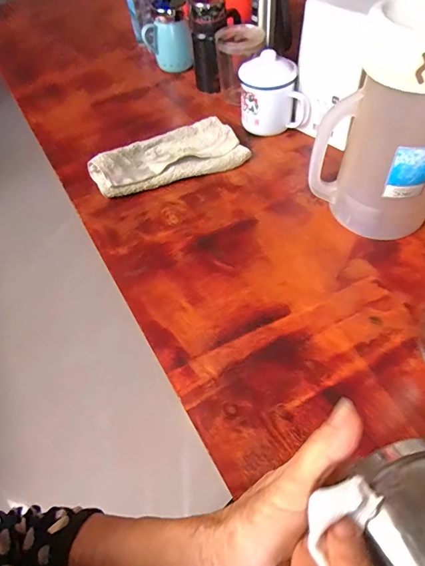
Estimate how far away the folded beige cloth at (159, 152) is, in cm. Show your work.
Edges: (95, 184), (237, 136)
Real size ≈ 24.8 cm
Size in pixels = √((237 - 95)² + (184 - 136)²) = 150 px
Focal length ≈ 400 px
Depth = focal length × real size / size in pixels = 400 × 24.8 / 150 = 66.1 cm
